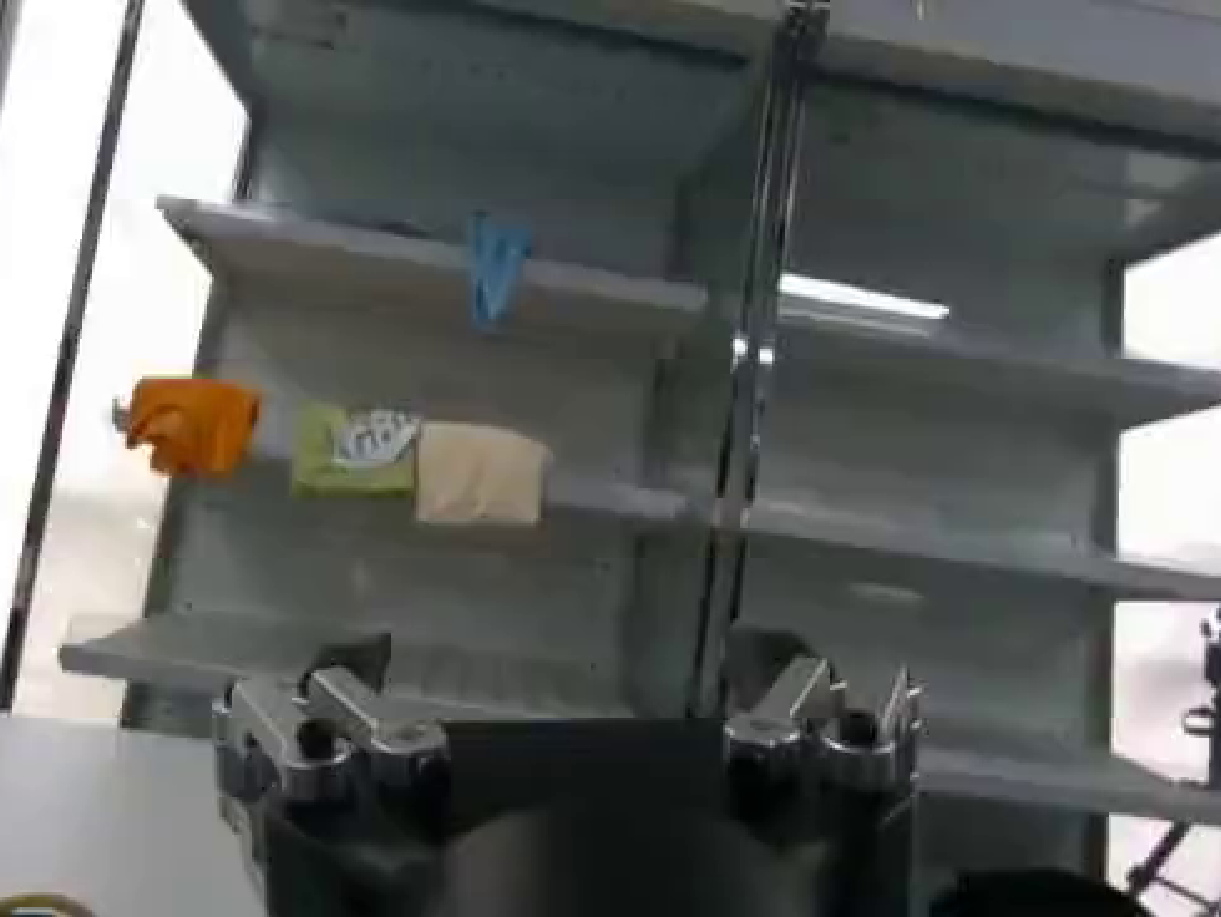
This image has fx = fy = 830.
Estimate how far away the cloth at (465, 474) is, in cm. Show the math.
Real span ≈ 18.9 cm
Endpoints: (419, 474), (544, 474)
Span in the image = 544 − 419 = 125 px
Depth = focal length × real span / span in the image = 830 × 18.9 / 125 = 125.5 cm
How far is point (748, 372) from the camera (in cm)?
118.2
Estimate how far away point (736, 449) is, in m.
1.189
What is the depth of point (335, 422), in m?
1.262
